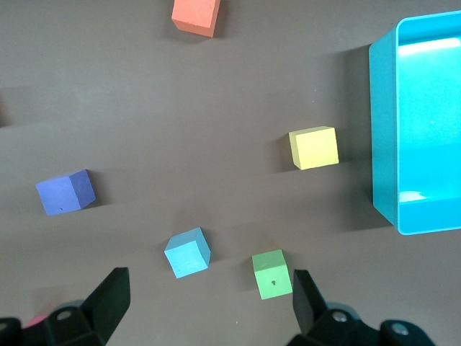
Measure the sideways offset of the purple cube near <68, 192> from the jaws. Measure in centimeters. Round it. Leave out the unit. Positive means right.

-27

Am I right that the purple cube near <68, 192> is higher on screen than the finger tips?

yes

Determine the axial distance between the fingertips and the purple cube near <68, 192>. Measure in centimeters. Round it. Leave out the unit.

31

